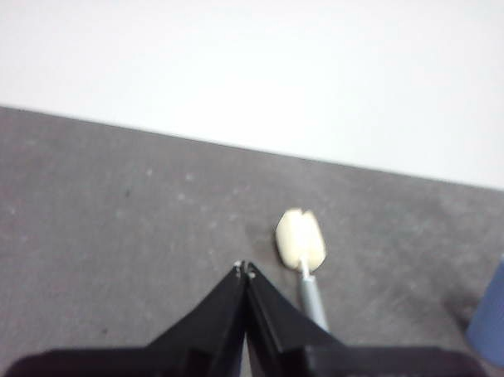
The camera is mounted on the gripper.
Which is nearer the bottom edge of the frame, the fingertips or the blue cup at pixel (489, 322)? the blue cup at pixel (489, 322)
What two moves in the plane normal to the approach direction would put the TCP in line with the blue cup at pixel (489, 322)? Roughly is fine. right 26 centimeters; down 20 centimeters
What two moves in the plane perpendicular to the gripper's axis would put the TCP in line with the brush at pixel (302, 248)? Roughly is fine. right 7 centimeters; down 14 centimeters
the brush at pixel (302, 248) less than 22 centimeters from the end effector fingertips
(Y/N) N
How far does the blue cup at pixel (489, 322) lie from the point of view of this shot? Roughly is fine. 41 centimeters
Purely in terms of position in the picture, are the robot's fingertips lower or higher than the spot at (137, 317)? higher
